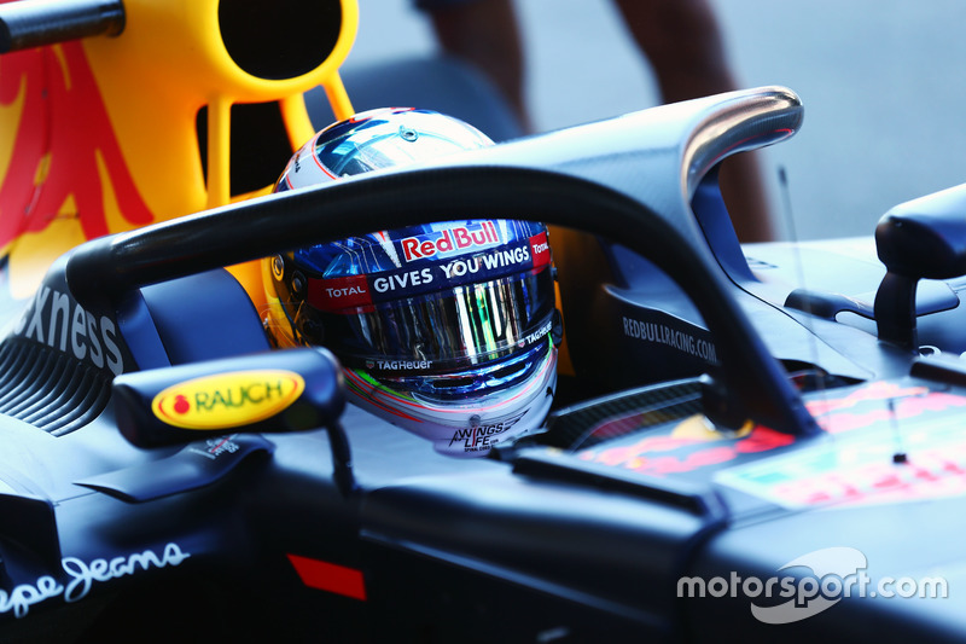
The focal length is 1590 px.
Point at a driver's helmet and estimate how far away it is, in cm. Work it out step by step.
Position in the image: (423, 297)
Endpoints: (319, 133), (512, 437)
Size in pixels = √((512 − 319)² + (437 − 133)²) = 360 px
Actual size ≈ 32.6 cm
Depth = focal length × actual size / size in pixels = 1590 × 32.6 / 360 = 144.0 cm
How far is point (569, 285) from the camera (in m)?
1.661
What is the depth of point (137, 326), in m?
1.335
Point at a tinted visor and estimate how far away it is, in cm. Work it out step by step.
Position in the image: (444, 325)
Endpoints: (326, 344), (553, 306)
Size in pixels = √((553 − 326)² + (344 − 306)²) = 230 px
Actual size ≈ 20.6 cm
Depth = focal length × actual size / size in pixels = 1590 × 20.6 / 230 = 142.4 cm
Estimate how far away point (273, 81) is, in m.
1.711
